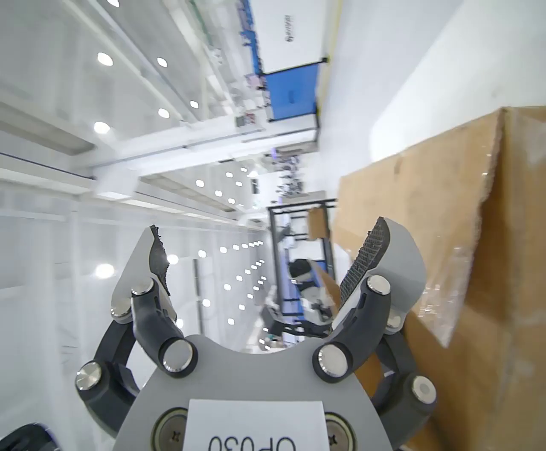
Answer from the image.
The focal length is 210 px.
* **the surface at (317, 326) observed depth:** 42 cm
